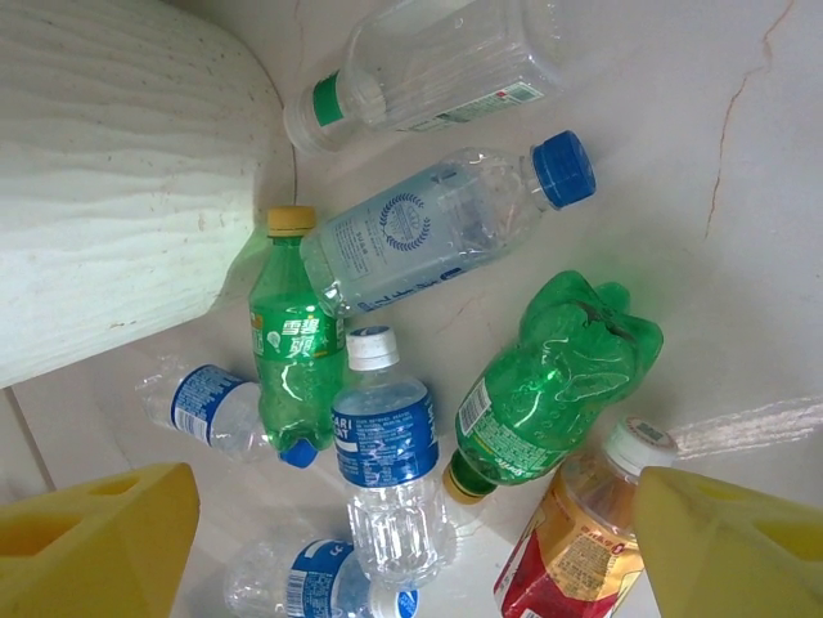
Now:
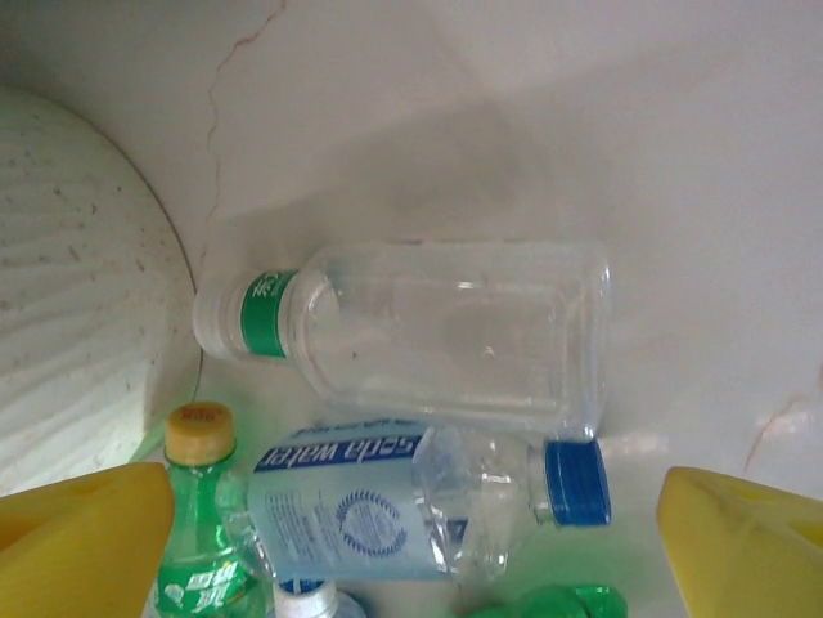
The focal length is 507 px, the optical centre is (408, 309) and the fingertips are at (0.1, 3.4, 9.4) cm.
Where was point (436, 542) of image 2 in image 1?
[453, 223]
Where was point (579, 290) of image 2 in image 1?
out of view
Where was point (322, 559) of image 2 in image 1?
[373, 269]
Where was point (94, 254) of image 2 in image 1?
[221, 76]
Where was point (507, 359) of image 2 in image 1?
[471, 21]
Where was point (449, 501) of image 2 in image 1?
[459, 186]
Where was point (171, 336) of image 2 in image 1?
[272, 155]
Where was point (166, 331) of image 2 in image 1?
[268, 149]
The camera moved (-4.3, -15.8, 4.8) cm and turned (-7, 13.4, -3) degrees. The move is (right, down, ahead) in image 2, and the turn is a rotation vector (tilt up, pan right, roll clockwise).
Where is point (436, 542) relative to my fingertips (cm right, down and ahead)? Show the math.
Same point in image 1: (453, 223)
Lens distortion: small
Without the rotation = (453, 223) rotated by (7, -13.4, 3) degrees = (340, 156)
Disparity in y = 156 − 542 = -386 px
Pixels from centre = 156 − 309 = -153 px
Depth = (focal length × move down − pixels from centre × move ahead) / disparity = (507 × (-15.8) − (-153) × 4.8) / (-386) = (-8010.6 − (-734.4)) / (-386) = -7276.2 / (-386) = 18.9 cm
Right of the camera = (x − centre x) × depth / focal length = (436 − 408) × 18.9 / 507 = 1.0 cm
Down from the camera = (y − centre y) × depth / focal length = (542 − 309) × 18.9 / 507 = 8.7 cm
Offset = (right, down, depth) − fingertips = (1.0, 8.7, 18.9) − (0.1, 3.4, 9.4) = (0.9, 5.3, 9.5) cm
Between the fingers? no
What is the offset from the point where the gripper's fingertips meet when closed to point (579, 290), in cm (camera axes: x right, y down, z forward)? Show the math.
Same point in image 1: out of view, so can't triangulate
Estimated depth ≈ 14.3 cm
Right of the camera = (x − centre x) × depth / focal length = (579 − 408) × 14.3 / 507 = 4.8 cm
Down from the camera = (y − centre y) × depth / focal length = (290 − 309) × 14.3 / 507 = -0.5 cm
Offset = (right, down, depth) − fingertips = (4.8, -0.5, 14.3) − (0.1, 3.4, 9.4) = (4.7, -3.9, 4.9) cm
Between the fingers? no
